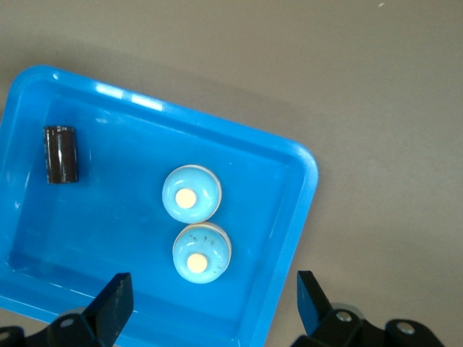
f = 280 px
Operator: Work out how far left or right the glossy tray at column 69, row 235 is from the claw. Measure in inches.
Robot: 7.0 left
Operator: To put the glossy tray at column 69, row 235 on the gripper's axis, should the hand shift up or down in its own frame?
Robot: down
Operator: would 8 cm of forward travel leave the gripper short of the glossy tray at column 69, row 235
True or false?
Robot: true
